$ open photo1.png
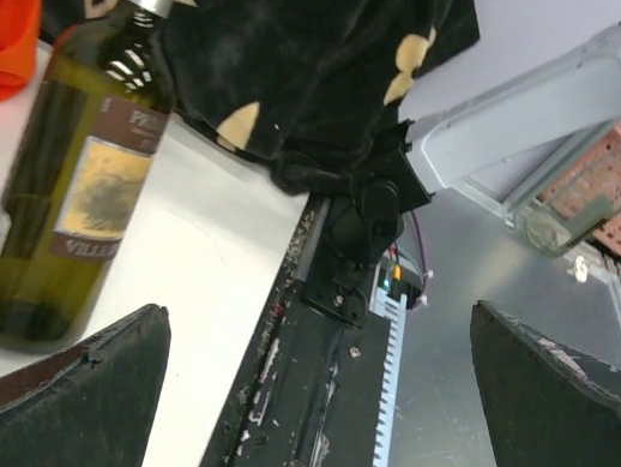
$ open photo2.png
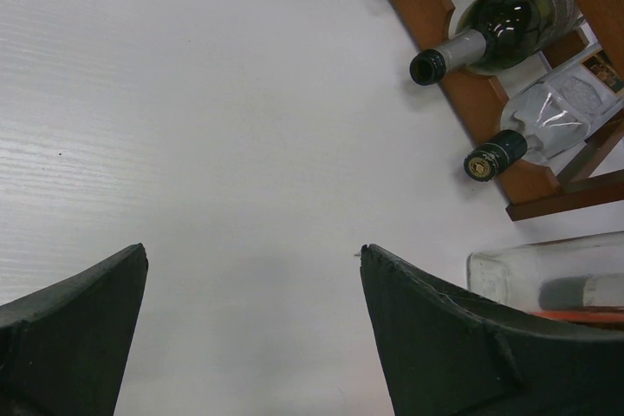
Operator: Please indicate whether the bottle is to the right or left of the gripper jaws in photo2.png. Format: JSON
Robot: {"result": "right"}
